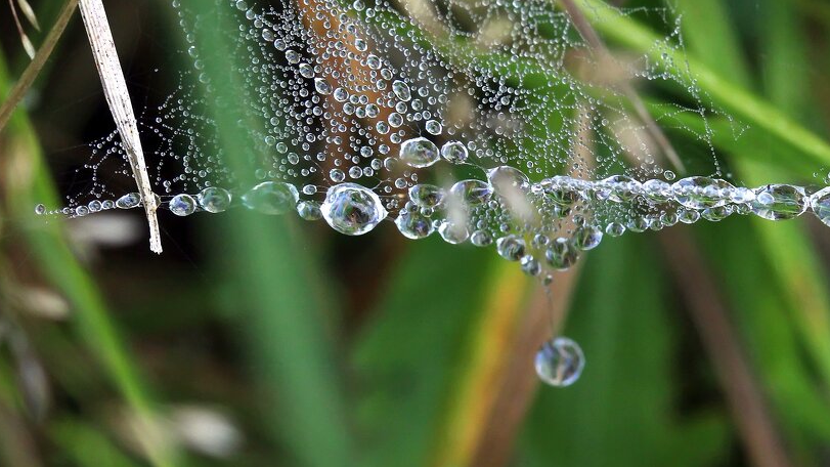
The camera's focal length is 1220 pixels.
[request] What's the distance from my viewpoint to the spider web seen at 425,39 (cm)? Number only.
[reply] 8.8
